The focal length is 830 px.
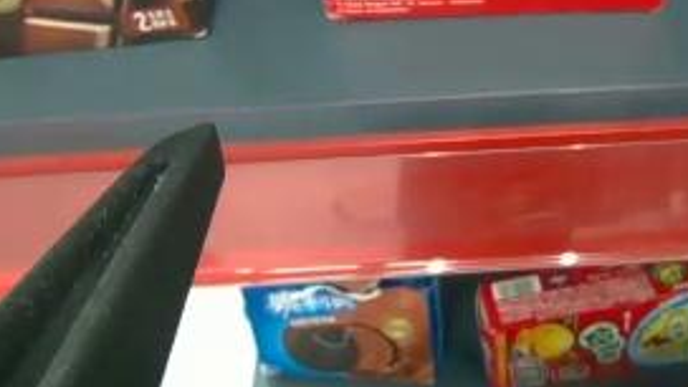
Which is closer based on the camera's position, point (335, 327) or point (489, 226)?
point (489, 226)

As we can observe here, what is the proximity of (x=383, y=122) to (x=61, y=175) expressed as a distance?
7.9 centimetres

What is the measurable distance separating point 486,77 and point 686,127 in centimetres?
5.0

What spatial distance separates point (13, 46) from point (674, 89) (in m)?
0.17

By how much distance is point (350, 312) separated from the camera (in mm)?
512

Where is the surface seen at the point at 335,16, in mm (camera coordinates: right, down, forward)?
(-1, -46, 221)

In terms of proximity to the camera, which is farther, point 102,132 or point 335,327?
point 335,327

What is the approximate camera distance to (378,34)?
0.723 ft

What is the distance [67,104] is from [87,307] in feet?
0.46

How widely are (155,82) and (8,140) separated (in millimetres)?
38

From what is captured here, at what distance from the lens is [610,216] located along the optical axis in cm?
20.0

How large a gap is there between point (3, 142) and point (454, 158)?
4.47 inches

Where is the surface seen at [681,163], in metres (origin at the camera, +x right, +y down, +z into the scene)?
(0.083, -0.008, 0.192)

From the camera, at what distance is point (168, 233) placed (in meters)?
0.11

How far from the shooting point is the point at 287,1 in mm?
238

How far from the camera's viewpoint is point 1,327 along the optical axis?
0.09 metres

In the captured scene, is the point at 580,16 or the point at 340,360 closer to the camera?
the point at 580,16

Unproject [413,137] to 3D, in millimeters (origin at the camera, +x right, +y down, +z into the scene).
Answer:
(18, -13, 199)

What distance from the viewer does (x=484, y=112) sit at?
20.1 cm

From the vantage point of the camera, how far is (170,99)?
22.0cm

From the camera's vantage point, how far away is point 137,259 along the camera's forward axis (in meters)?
0.10
